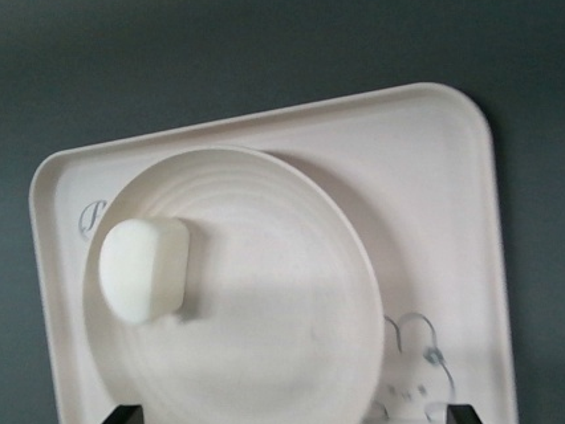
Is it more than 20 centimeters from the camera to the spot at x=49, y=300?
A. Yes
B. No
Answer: A.
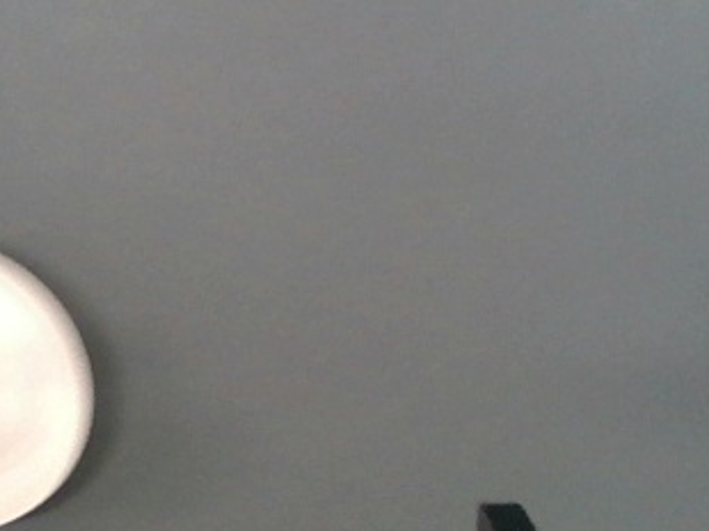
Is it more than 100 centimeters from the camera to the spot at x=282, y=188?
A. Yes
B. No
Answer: B.
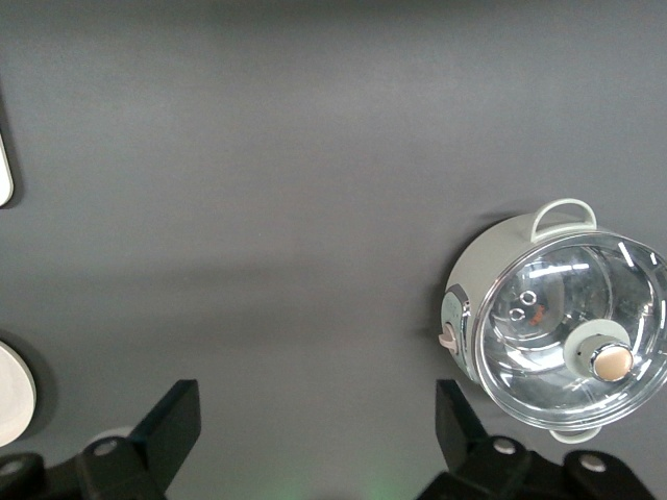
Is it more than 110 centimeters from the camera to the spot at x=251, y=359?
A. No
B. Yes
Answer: A.
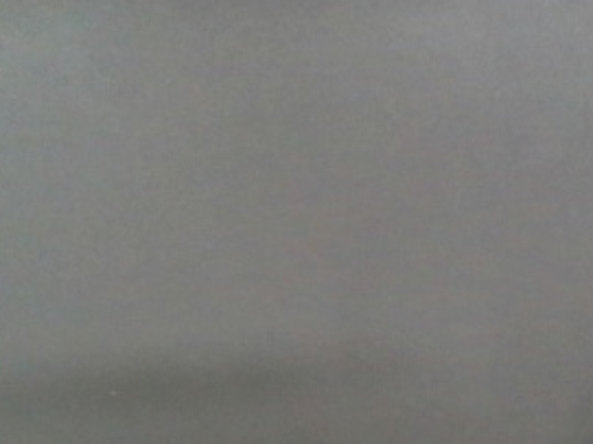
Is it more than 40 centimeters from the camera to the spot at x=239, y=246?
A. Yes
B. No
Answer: A.
